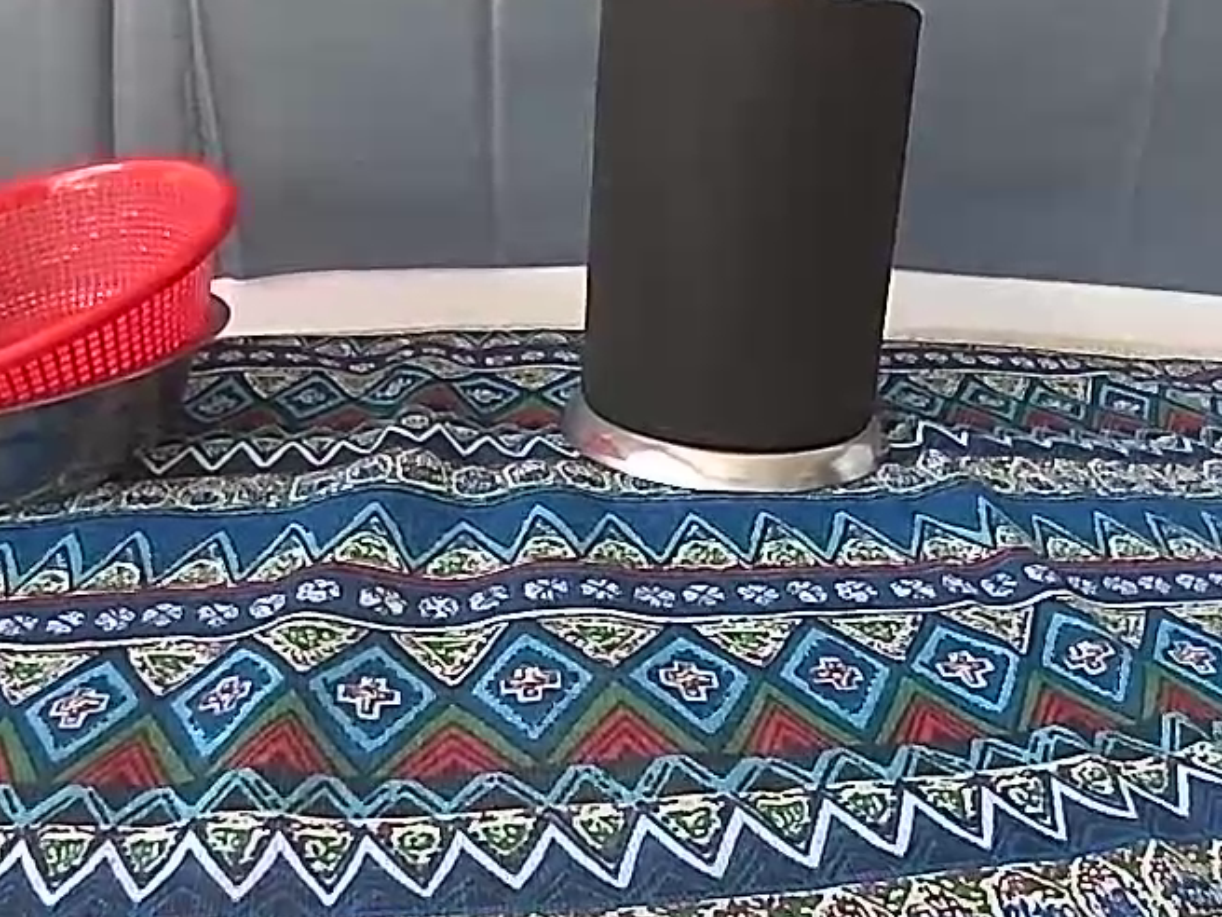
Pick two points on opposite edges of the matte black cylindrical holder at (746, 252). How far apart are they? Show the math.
Actual size ≈ 10.2 cm
Opposite edges: (591, 186), (900, 209)
Size in the image = √((900 - 591)² + (209 - 186)²) = 310 px
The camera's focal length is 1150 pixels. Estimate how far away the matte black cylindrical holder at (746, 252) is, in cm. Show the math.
Depth = focal length · actual size / size in the image = 1150 · 10.2 / 310 = 37.8 cm
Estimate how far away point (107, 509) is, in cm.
33.2
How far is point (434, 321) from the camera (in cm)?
60.4
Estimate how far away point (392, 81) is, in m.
0.545
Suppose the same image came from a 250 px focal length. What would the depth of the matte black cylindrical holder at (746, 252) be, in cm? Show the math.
Depth = focal length · actual size / size in the image = 250 · 10.2 / 310 = 8.2 cm
